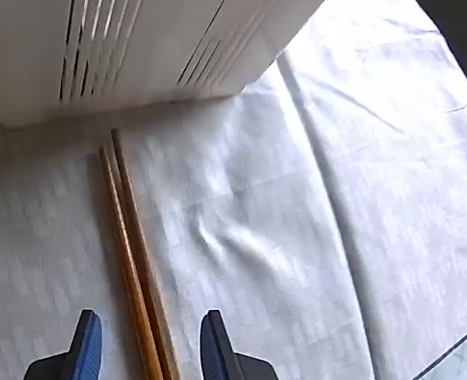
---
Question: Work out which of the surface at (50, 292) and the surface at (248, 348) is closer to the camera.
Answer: the surface at (50, 292)

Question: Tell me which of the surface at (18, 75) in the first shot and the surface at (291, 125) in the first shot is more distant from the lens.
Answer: the surface at (291, 125) in the first shot

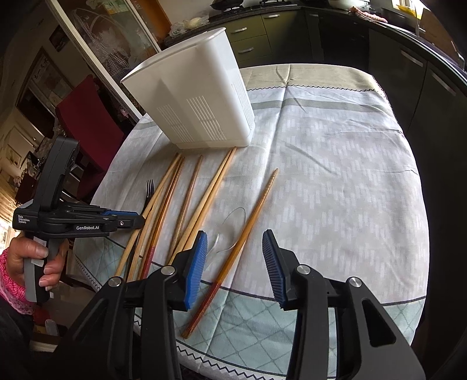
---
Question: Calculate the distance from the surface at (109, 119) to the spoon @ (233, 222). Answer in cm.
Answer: 130.0 centimeters

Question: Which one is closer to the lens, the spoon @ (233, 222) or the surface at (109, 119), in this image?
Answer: the spoon @ (233, 222)

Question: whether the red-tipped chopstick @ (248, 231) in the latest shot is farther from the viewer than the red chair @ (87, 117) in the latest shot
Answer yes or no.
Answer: no

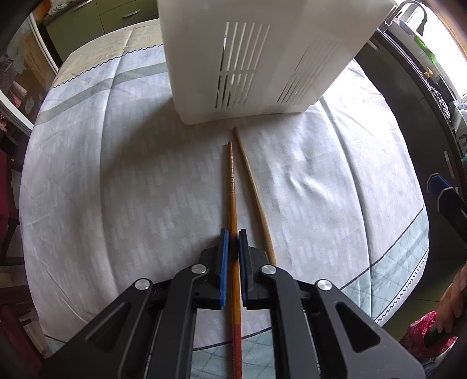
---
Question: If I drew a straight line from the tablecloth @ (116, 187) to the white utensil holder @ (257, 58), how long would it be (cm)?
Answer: 13.9 centimeters

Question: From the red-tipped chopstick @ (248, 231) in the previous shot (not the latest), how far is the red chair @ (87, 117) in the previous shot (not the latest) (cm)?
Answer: 115.9 centimeters

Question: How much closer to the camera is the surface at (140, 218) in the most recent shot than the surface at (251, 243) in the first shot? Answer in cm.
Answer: 8.5 centimeters

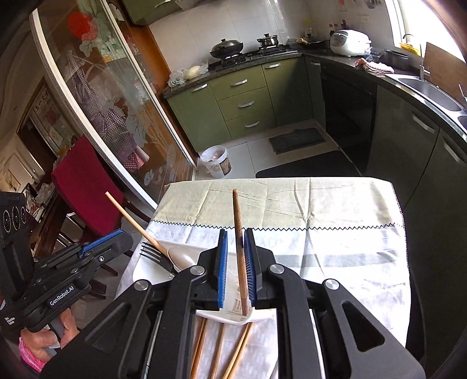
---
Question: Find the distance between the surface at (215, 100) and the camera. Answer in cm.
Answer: 143.5 centimeters

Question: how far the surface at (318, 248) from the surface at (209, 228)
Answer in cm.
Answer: 22.9 centimeters

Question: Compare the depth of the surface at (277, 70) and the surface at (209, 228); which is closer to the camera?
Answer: the surface at (209, 228)

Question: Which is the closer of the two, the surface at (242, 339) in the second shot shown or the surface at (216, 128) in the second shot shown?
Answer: the surface at (242, 339) in the second shot shown

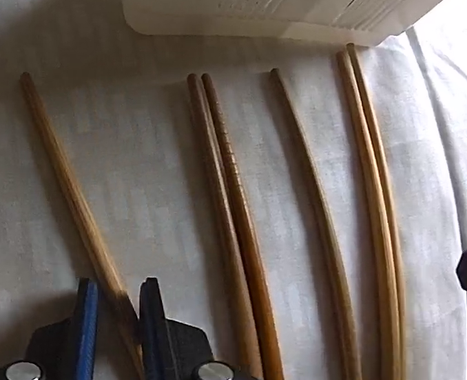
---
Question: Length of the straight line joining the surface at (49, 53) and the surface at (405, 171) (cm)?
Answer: 16.1 centimeters

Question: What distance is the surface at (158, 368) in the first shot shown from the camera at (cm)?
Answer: 16.8 centimeters

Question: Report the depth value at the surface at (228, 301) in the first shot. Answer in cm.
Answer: 19.3 centimeters

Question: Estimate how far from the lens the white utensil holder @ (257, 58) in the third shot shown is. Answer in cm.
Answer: 8.7 centimeters

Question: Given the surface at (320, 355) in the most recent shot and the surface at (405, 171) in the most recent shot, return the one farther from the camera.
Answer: the surface at (405, 171) in the most recent shot

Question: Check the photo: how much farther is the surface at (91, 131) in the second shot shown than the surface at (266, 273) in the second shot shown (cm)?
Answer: 63.8 centimeters

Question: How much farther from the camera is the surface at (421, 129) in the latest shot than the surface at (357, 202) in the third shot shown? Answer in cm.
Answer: 4.8 centimeters

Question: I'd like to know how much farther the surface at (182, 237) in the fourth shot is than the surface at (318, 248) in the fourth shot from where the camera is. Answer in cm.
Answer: 11.7 centimeters

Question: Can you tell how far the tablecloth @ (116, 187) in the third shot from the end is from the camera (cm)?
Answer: 12.6 centimeters

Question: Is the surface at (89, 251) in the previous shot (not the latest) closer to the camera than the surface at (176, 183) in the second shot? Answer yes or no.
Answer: yes

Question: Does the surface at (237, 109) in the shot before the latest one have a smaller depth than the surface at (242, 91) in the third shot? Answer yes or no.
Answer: no

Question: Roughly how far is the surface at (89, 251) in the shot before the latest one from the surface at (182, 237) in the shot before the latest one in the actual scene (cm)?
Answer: 27.8 centimeters

